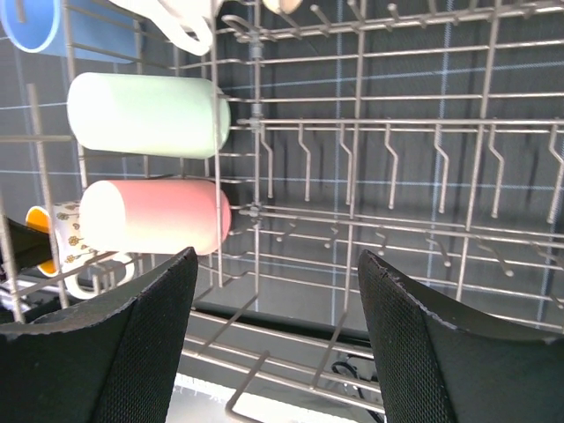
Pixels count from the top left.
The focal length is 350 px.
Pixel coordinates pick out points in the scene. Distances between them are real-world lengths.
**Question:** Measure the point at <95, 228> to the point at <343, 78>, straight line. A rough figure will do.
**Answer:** 28 centimeters

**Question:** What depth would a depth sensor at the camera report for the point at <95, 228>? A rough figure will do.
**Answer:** 29 centimeters

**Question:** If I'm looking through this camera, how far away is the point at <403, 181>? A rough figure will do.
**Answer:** 36 centimeters

